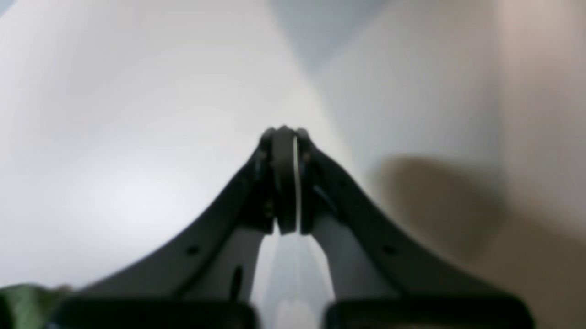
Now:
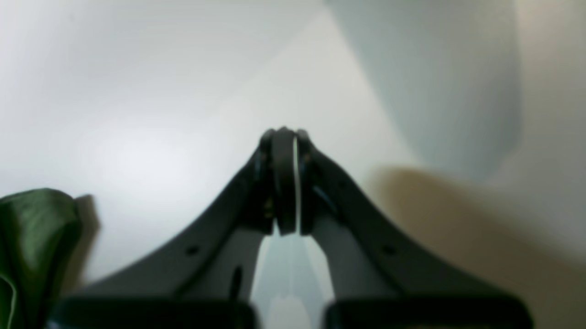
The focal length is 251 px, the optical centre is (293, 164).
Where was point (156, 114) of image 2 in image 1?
[141, 203]
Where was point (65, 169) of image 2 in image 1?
[48, 263]
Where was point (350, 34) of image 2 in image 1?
[334, 115]
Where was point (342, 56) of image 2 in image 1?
[327, 138]
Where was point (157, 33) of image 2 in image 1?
[142, 118]
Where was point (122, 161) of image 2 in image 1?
[105, 254]
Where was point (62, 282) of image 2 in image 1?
out of view
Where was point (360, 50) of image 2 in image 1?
[345, 131]
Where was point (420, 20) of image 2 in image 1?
[403, 99]
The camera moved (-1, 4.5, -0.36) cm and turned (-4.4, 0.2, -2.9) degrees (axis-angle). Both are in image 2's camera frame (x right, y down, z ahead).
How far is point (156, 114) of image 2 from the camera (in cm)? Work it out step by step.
In image 1: (141, 203)
Lens distortion: small
With the camera's turn undone = (141, 203) rotated by (4.4, -0.2, 2.9) degrees = (140, 176)
Disparity in y = 176 - 114 = 62 px
Pixels from centre = 176 - 164 = 12 px
Depth = (focal length * move down - pixels from centre * move ahead) / disparity = (251 * 4.5 - 12 * (-0.36)) / 62 = (1129.5 - (-4.32)) / 62 = 1133.82 / 62 = 18.3 cm
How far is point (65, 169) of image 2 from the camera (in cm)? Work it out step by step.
In image 1: (48, 263)
Lens distortion: small
With the camera's turn undone = (48, 263) rotated by (4.4, -0.2, 2.9) degrees = (48, 230)
Disparity in y = 230 - 169 = 61 px
Pixels from centre = 230 - 164 = 66 px
Depth = (focal length * move down - pixels from centre * move ahead) / disparity = (251 * 4.5 - 66 * (-0.36)) / 61 = (1129.5 - (-23.76)) / 61 = 1153.26 / 61 = 18.9 cm
